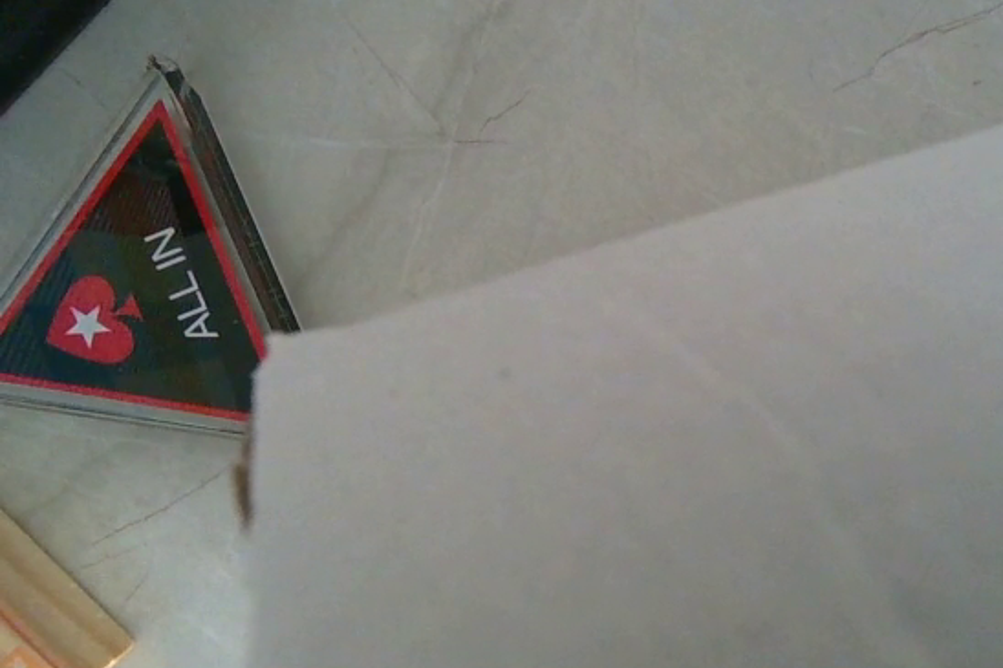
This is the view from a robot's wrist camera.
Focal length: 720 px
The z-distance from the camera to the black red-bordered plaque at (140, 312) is 120 millimetres.
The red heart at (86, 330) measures 13 millimetres across.
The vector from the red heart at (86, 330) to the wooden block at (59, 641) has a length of 54 millimetres.
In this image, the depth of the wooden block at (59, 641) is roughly 123 millimetres.
